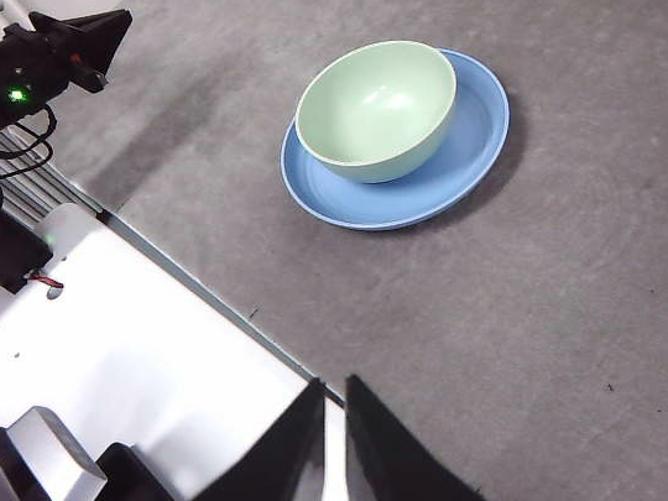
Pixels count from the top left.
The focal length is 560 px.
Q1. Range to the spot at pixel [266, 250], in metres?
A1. 0.492 metres

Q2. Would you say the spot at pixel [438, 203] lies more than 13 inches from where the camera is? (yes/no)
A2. Yes

